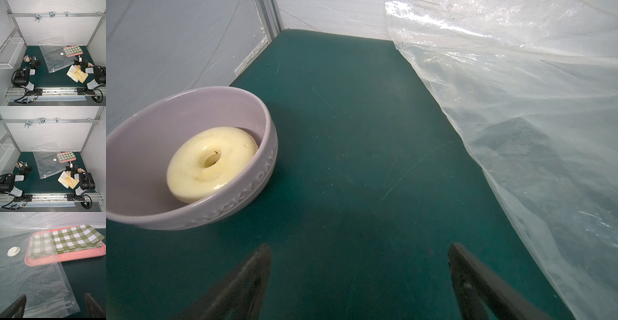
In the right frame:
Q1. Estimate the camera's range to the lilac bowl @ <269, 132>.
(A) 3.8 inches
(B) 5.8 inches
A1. B

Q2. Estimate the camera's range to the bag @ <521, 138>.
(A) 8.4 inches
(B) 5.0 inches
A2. A

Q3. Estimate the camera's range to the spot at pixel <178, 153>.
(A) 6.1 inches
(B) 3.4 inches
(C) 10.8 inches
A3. A

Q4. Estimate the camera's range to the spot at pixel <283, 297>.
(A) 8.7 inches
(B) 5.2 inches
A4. B

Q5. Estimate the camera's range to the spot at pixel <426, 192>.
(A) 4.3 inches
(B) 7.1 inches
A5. B

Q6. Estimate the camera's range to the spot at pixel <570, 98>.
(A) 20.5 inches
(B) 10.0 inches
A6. B

